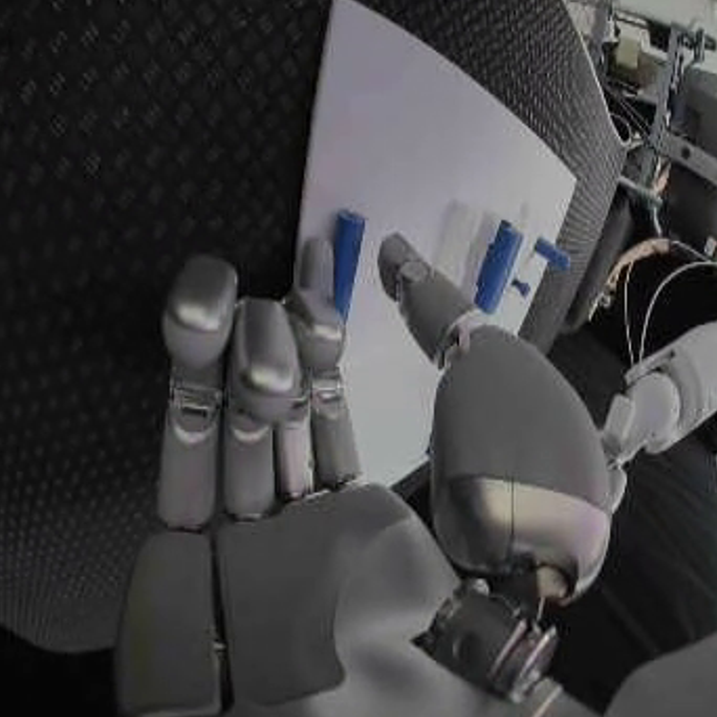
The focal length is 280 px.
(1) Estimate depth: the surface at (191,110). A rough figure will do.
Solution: The camera is 77 mm from the surface at (191,110).
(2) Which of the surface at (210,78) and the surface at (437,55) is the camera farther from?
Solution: The surface at (437,55) is deeper.
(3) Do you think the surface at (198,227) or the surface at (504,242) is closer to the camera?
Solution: The surface at (198,227), it seems.
